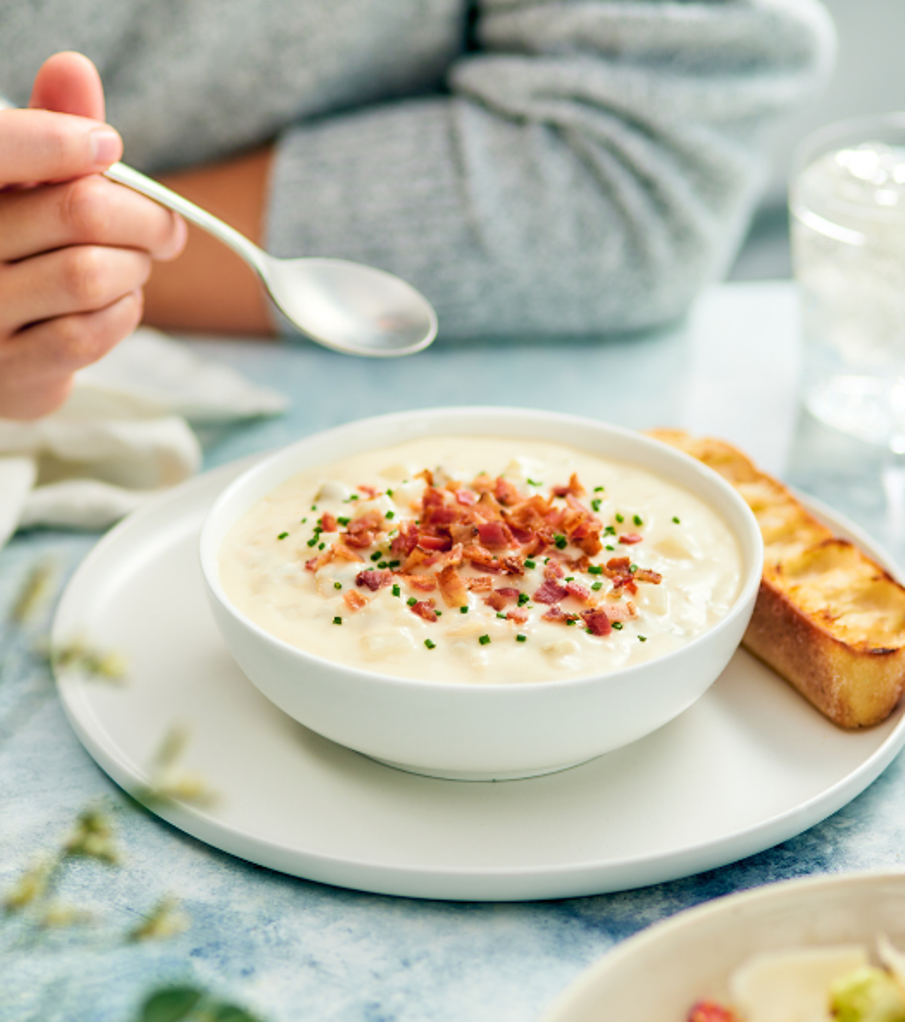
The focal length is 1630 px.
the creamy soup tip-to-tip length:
14.9 cm
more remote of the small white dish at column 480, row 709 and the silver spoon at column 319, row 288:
the silver spoon
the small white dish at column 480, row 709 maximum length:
13.6 cm
